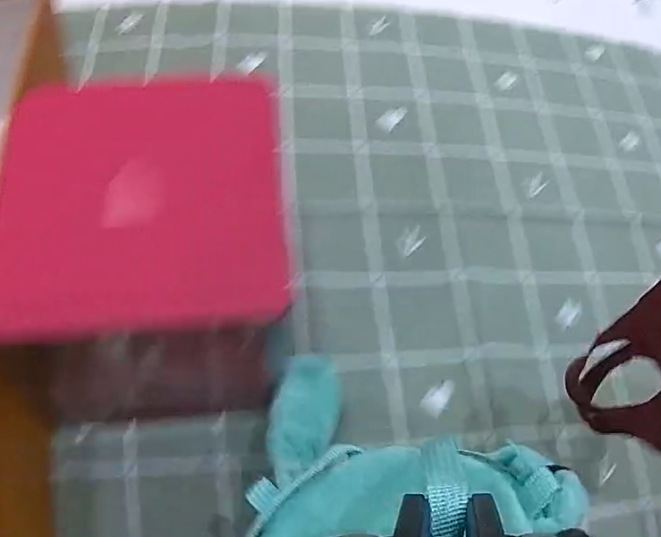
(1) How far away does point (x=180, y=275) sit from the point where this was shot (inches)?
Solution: 9.3 inches
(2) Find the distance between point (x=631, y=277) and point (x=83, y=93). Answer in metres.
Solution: 0.344 metres
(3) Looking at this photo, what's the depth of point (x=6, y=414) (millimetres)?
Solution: 245 millimetres
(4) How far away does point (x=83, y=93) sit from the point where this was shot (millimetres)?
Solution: 272 millimetres
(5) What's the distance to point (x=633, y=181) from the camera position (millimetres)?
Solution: 451 millimetres
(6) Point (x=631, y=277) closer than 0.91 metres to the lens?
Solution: Yes
